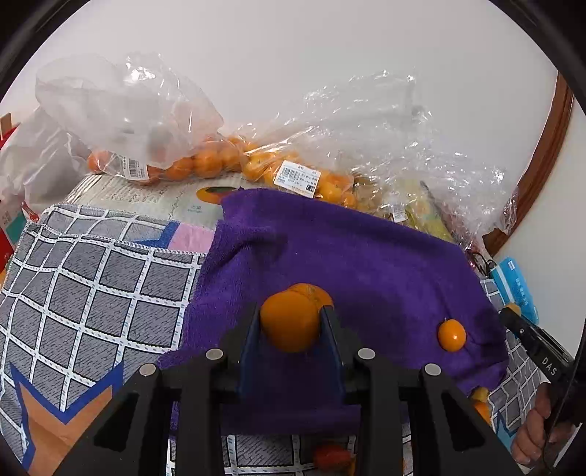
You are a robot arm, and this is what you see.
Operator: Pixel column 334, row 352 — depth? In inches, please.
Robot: approximately 3.1 in
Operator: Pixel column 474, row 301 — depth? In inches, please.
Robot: approximately 9.1 in
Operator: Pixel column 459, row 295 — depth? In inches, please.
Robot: approximately 9.7 in
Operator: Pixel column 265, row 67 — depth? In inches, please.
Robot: approximately 9.6 in
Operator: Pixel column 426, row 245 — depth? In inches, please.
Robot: approximately 10.9 in
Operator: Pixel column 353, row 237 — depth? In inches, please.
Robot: approximately 10.1 in
